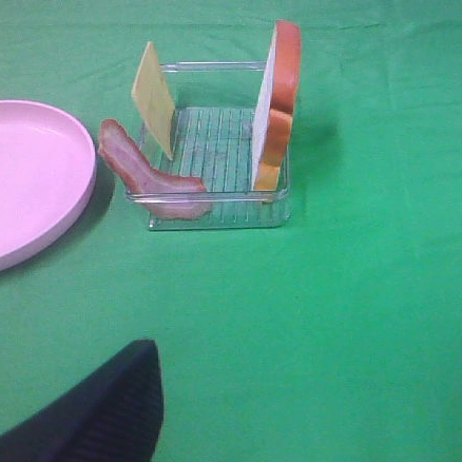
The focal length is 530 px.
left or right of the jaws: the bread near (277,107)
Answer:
Left
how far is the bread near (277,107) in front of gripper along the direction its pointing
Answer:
316 millimeters
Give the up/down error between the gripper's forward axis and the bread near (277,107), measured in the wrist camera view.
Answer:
19 millimeters up
